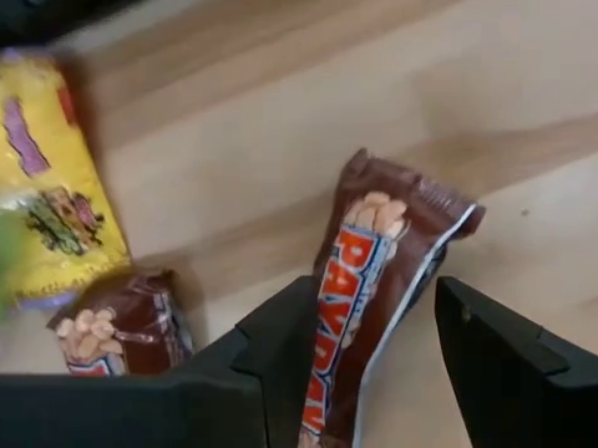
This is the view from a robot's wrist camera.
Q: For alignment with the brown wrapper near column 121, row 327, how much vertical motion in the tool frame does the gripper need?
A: down by 0.5 inches
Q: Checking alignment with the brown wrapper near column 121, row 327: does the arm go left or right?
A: left
